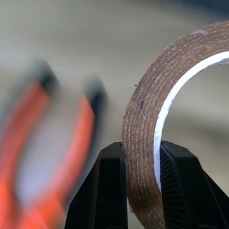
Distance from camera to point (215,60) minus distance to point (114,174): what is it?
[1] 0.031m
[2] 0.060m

[1]

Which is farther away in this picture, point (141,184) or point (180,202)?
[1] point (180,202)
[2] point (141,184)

[2]

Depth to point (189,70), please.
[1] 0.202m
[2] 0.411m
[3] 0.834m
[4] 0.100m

[4]

